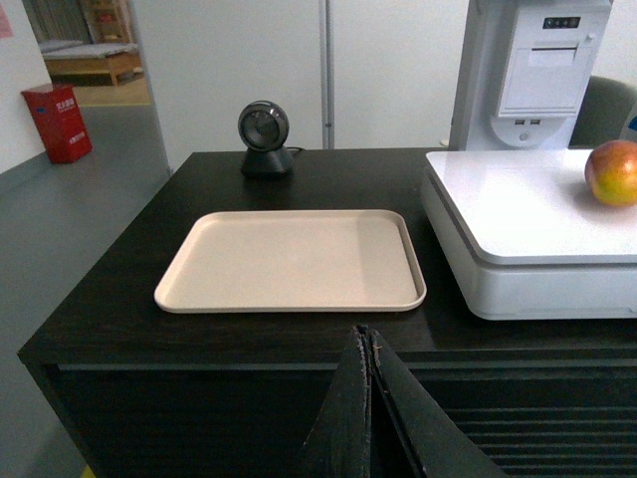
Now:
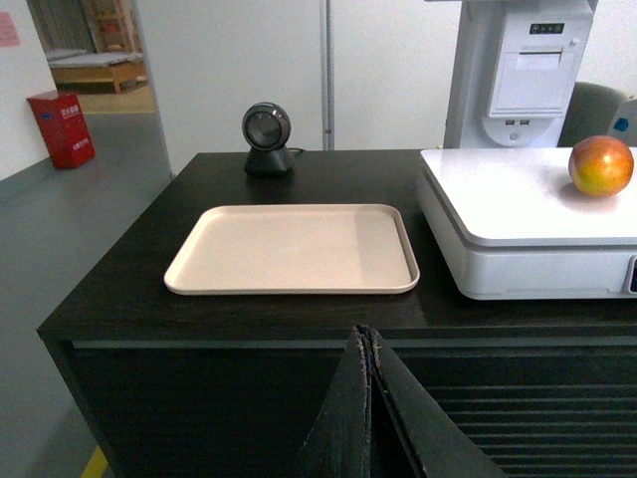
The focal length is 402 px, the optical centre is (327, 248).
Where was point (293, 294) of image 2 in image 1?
[291, 311]
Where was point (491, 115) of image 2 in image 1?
[500, 114]
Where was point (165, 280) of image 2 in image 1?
[155, 296]
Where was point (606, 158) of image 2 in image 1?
[628, 166]
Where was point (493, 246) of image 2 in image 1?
[506, 264]
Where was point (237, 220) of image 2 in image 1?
[233, 227]
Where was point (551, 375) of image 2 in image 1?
[567, 398]
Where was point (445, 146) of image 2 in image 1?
[451, 147]
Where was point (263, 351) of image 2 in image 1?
[260, 373]
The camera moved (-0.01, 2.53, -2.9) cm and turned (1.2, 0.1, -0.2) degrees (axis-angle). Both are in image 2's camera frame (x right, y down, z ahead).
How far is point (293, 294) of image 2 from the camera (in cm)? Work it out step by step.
Same point in image 1: (291, 311)
Lens distortion: small
Corrected for the turn = (291, 311) rotated by (-1.2, -0.1, 0.2) degrees = (290, 320)
Shift in y = 320 - 294 = 26 px
Pixels from centre = 320 - 248 = 72 px
Depth = (focal length · move down - pixels from centre · move ahead) / shift = (402 · 2.53 - 72 · (-2.9)) / 26 = (1017.06 - (-208.8)) / 26 = 1225.86 / 26 = 47.1 cm
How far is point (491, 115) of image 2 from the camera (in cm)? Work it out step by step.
Same point in image 1: (500, 114)
Lens distortion: small
Corrected for the turn = (500, 114) rotated by (-1.2, -0.1, 0.2) degrees = (498, 124)
Shift in y = 124 - 115 = 9 px, too small to triangulate
Estimated depth ≈ 63.3 cm
